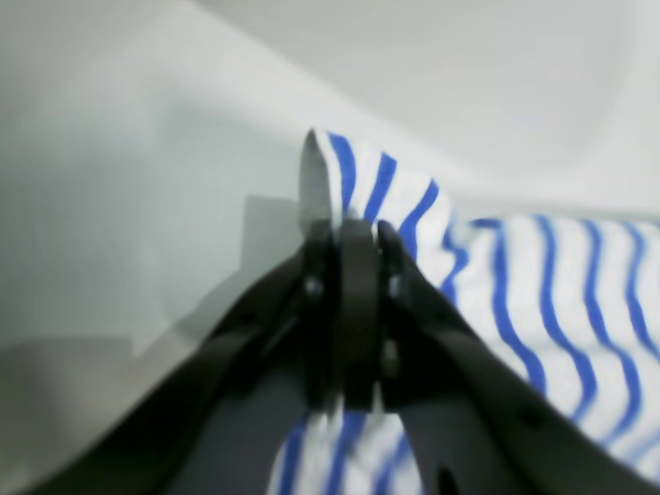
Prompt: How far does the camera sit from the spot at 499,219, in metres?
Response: 0.169 metres.

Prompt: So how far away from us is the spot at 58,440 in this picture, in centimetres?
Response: 15.2 centimetres.

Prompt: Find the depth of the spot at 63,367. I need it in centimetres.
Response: 15.6 centimetres.

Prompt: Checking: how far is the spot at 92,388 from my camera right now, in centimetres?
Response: 15.4 centimetres.

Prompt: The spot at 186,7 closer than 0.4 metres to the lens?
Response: Yes.

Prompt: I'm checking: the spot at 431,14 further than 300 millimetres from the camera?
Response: No.

